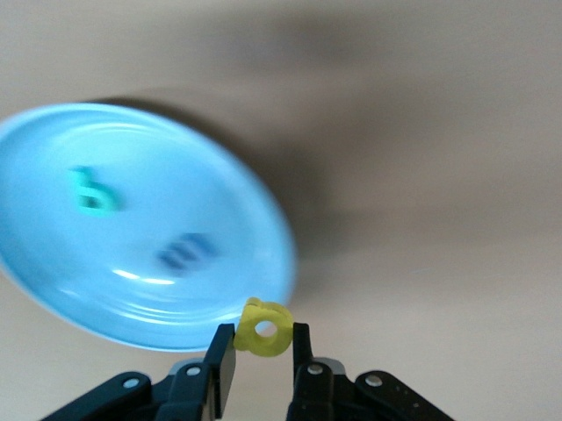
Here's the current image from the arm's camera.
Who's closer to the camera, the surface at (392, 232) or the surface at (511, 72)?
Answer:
surface at (511, 72)
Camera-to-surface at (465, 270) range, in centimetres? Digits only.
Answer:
23.6
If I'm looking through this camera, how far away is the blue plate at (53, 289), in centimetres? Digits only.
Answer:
24.7
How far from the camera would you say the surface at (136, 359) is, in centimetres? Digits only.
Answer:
32.3
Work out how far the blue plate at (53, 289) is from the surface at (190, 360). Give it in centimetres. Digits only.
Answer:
13.5
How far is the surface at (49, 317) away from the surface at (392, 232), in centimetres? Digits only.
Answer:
29.5
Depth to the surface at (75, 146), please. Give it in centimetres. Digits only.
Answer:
19.3
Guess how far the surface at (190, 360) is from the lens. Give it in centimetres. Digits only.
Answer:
31.7
